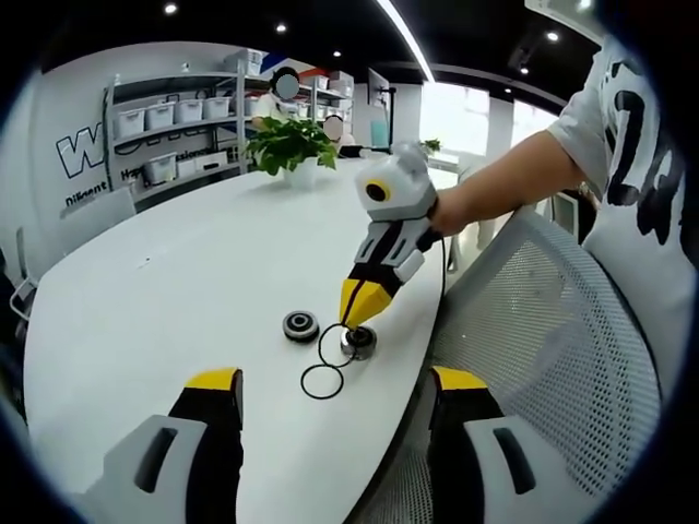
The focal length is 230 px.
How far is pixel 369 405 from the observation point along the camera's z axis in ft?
0.645

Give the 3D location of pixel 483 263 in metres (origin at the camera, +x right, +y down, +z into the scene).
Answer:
(0.197, -0.003, 0.287)

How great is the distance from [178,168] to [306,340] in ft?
8.295

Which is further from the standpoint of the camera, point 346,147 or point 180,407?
point 346,147

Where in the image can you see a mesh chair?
(546, 361)

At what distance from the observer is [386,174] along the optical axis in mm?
209

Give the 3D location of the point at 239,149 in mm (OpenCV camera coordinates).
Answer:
(-1194, -1329, 2192)

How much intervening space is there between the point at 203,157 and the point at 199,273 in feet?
7.916

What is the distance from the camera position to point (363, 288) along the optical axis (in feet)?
0.704

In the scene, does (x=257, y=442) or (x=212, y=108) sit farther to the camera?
(x=212, y=108)

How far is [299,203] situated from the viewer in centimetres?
70.4

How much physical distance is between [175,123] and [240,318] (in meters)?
2.314

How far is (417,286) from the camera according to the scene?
1.187ft

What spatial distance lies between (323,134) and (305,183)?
21.3cm

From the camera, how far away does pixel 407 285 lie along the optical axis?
0.363 metres

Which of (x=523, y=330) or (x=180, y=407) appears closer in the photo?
(x=180, y=407)

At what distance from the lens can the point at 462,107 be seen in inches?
149.43

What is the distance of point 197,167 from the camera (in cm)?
198.0
